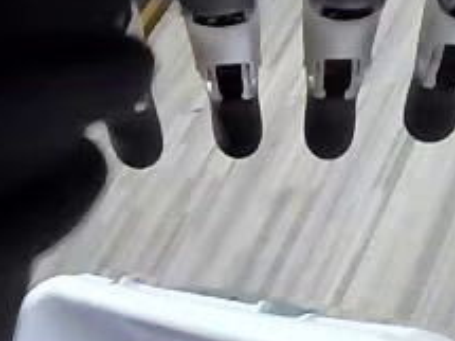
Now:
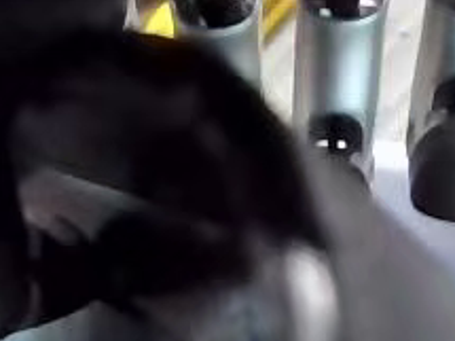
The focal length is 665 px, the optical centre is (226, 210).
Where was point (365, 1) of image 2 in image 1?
on the gripper
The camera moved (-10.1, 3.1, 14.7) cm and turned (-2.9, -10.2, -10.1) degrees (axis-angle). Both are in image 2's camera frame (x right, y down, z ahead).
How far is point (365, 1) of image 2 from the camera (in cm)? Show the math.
Match in image 1: it moves with the camera, so can't triangulate
Depth by eye ≈ 11.4 cm
